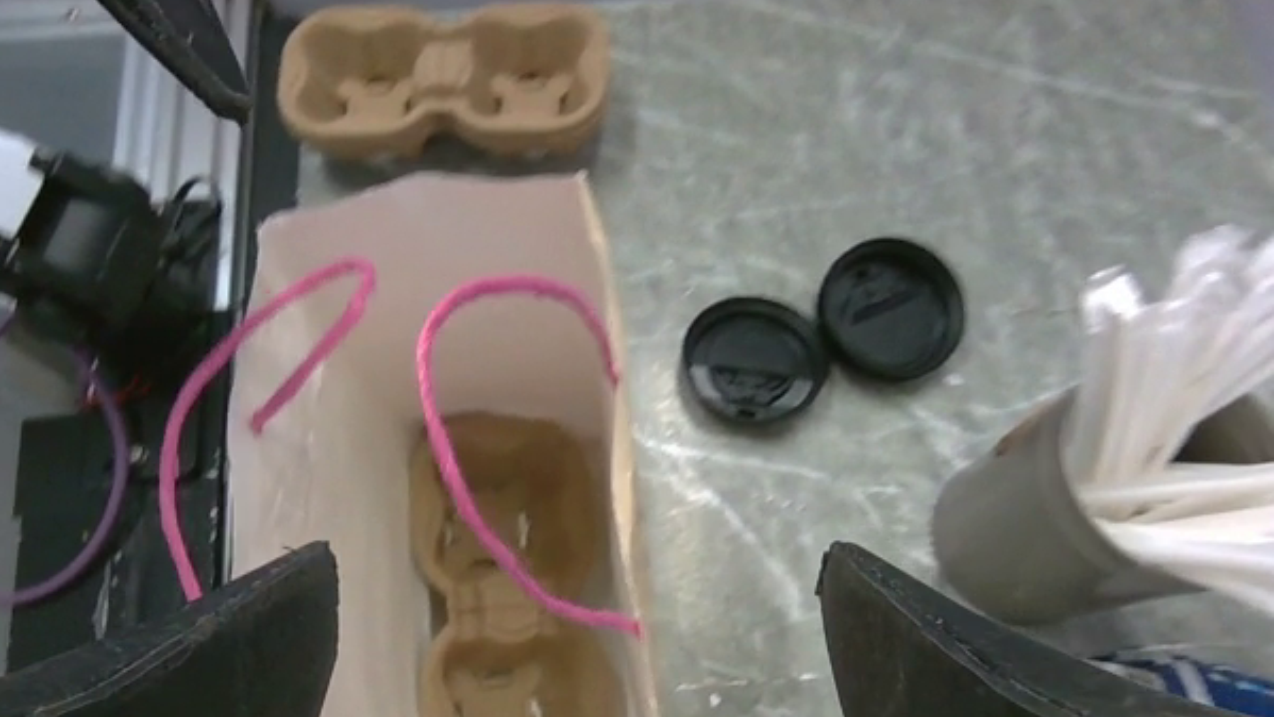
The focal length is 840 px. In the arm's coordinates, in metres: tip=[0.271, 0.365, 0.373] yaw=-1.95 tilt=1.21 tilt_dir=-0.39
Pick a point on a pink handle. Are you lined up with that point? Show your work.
Pink handle: pixel (171, 490)
Where the gripper would land if lowered vertically: (593, 687)
Error right in the image ≈ -0.253 m
Error up in the image ≈ 0.112 m
Image right, in the arm's axes = (cos(yaw), sin(yaw)) = (cos(-1.95), sin(-1.95)) = (-0.370, -0.929)
Image up, in the arm's axes = (-sin(yaw), cos(yaw)) = (0.929, -0.370)
Move = error right × image right + error up × image up = -0.253 × (-0.370, -0.929) + 0.112 × (0.929, -0.370) = (0.198, 0.194) m
New position = tip + move = (0.271, 0.365) + (0.198, 0.194) = (0.469, 0.559) m
Length of the move = √(0.198² + 0.194²) = 0.277 m
Lined up (within 0.02 m)? 0.277 ≥ 0.02, so no
